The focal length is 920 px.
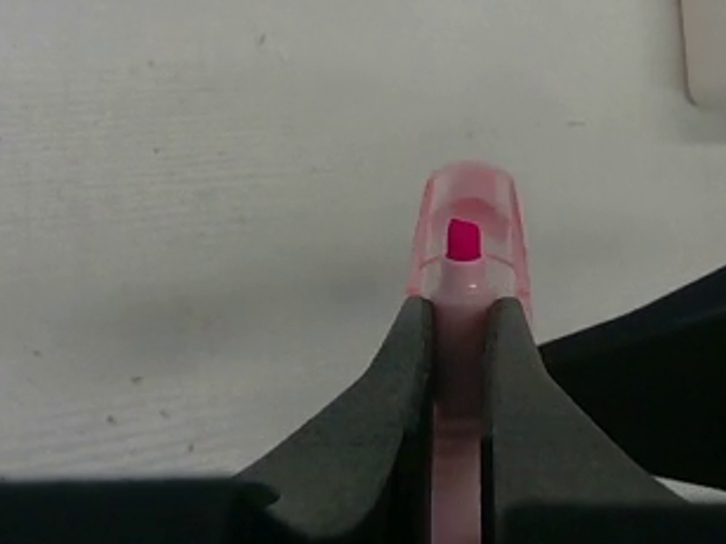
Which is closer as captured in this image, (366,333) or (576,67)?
(366,333)

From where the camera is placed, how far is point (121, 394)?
0.334 m

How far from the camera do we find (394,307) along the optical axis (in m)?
0.384

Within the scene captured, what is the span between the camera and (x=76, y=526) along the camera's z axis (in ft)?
0.119

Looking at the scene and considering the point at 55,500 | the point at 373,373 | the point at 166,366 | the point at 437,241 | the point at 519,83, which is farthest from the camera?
the point at 519,83

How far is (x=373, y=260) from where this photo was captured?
38.0 centimetres

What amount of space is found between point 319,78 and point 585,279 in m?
0.160

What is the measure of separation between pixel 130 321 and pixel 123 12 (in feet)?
0.357

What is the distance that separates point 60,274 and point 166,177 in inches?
1.92

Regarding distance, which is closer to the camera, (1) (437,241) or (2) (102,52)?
(1) (437,241)

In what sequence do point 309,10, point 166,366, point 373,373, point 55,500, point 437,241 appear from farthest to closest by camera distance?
point 309,10, point 166,366, point 437,241, point 373,373, point 55,500

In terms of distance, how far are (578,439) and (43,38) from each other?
0.284 meters

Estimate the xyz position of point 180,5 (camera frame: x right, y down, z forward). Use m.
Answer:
(-0.066, -0.098, 0.346)

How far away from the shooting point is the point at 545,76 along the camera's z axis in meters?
0.423

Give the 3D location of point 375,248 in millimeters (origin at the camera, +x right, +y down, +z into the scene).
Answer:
(6, -10, 381)

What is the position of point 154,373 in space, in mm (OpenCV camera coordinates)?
(-71, 35, 339)

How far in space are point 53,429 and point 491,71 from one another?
0.752 feet

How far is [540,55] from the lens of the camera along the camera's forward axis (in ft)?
1.388

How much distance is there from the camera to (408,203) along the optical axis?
0.388 meters

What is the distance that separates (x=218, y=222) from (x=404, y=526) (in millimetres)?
273

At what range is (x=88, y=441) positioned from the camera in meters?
0.329

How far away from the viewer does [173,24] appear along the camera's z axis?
0.344 metres

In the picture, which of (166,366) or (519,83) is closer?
(166,366)
